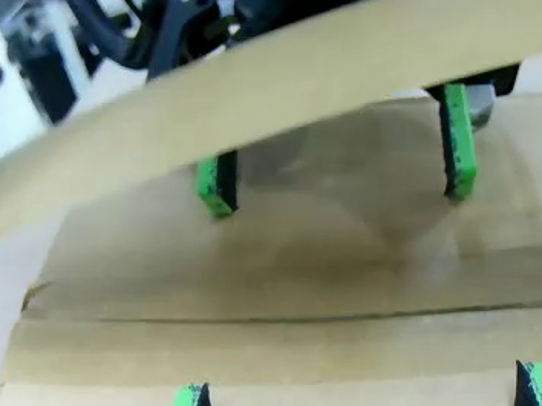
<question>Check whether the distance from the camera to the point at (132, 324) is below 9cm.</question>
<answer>No</answer>
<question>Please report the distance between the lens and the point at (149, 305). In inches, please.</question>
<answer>7.5in</answer>
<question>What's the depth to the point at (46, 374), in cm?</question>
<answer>17.6cm</answer>
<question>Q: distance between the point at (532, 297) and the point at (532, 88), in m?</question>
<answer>0.142m</answer>
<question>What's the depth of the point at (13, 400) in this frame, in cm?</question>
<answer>17.0cm</answer>
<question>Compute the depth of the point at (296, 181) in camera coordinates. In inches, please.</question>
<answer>8.8in</answer>
